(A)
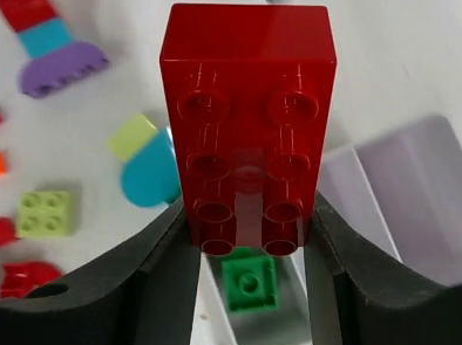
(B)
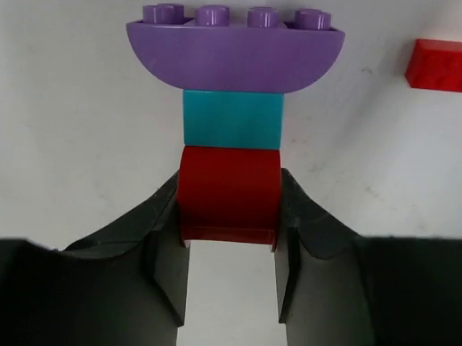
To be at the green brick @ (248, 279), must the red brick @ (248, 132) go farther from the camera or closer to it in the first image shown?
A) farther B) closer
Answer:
A)
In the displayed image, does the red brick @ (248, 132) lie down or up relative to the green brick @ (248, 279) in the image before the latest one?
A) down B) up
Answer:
B)
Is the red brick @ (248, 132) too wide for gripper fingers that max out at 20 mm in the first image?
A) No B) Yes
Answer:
B)
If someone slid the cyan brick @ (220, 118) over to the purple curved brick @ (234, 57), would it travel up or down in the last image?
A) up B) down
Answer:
A)
